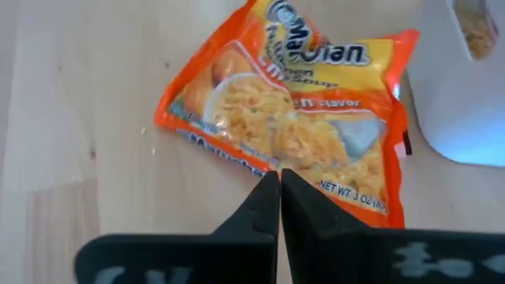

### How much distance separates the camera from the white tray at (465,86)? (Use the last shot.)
14.2 cm.

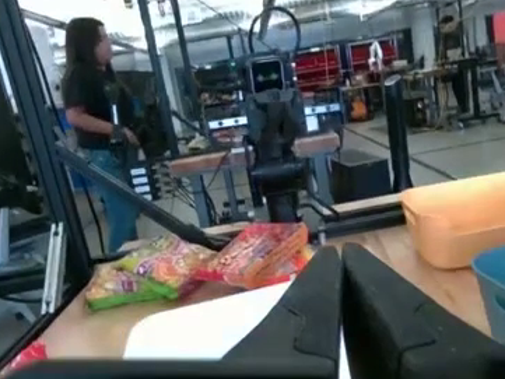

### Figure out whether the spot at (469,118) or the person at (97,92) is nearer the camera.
The person at (97,92).

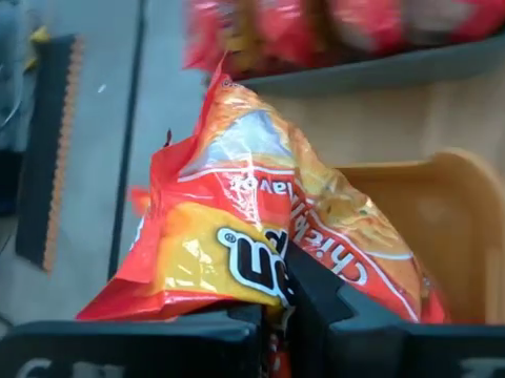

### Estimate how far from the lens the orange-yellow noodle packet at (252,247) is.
8.2 cm.

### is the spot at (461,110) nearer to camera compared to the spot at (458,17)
No.

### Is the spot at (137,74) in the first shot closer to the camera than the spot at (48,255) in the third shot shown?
Yes.

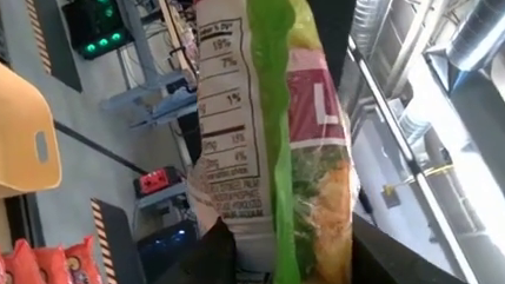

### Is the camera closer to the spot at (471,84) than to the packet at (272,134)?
No.

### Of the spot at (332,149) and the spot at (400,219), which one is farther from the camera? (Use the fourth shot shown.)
The spot at (400,219).

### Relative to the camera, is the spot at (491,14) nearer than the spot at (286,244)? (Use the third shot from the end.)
No.

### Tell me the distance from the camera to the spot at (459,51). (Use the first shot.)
14.3 cm.

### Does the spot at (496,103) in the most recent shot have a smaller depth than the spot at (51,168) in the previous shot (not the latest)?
No.

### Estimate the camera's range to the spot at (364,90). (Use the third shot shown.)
26.4 cm.

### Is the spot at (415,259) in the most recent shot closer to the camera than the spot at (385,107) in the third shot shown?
Yes.

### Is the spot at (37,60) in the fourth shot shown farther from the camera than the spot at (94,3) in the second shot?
No.

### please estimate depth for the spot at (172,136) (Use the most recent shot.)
504.2 cm.

